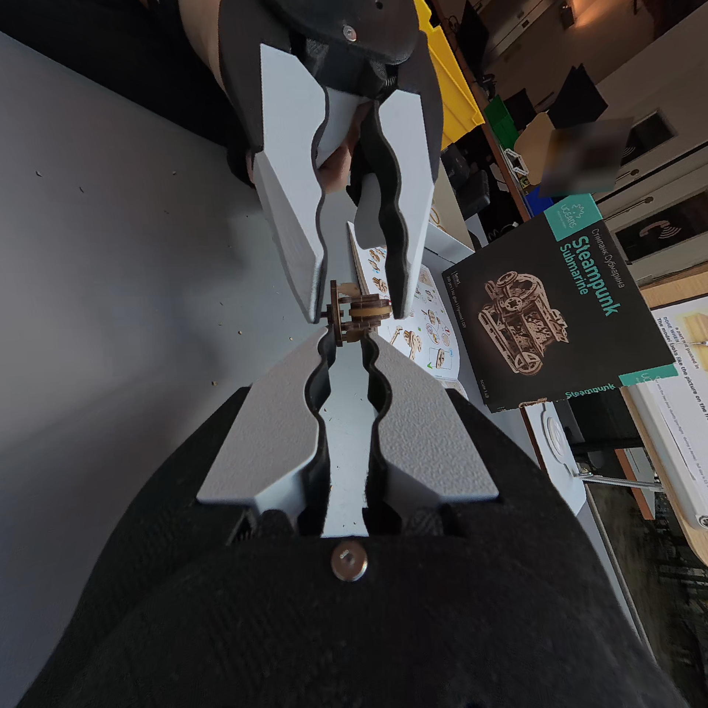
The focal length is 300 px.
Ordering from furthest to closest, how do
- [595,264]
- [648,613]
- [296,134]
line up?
[648,613] → [595,264] → [296,134]

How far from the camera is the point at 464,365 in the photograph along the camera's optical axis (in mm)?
369

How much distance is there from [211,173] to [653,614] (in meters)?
5.44

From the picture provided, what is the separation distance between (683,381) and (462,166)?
52.4 cm

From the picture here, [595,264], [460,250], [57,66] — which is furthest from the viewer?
[460,250]

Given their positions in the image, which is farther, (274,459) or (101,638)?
(274,459)

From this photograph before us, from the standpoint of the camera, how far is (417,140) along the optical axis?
0.14m

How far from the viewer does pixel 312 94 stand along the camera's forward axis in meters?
0.12

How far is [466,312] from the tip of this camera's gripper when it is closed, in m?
0.28

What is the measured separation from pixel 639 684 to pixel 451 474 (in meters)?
0.04

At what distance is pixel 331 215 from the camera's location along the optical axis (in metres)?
0.28

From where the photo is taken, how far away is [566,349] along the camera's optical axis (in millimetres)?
308

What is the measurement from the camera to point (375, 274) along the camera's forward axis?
28.2 centimetres

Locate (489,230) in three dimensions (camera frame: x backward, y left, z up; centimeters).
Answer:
(-180.5, -82.6, 75.2)

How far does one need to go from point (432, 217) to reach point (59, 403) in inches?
18.97

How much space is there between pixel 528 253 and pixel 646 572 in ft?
17.66

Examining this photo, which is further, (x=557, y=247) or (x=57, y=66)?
(x=557, y=247)

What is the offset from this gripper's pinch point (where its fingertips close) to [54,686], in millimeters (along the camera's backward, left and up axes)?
(112, 40, -59)

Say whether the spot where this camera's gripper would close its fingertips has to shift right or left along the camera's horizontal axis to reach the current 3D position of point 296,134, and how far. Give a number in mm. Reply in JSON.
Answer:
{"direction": "left", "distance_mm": 20}

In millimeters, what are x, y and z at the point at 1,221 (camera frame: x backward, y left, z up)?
(-118, 140, 53)

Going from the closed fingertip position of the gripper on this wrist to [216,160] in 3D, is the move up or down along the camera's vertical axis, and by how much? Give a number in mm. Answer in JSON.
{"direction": "up", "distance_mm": 121}

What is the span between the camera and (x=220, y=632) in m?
0.04

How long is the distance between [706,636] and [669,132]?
19.204 feet

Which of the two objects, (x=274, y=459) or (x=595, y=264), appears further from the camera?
(x=595, y=264)

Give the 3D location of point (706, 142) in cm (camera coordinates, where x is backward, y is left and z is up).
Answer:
(-317.1, -376.1, 225.3)

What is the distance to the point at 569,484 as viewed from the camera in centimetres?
47.5

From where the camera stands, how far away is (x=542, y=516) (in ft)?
0.20
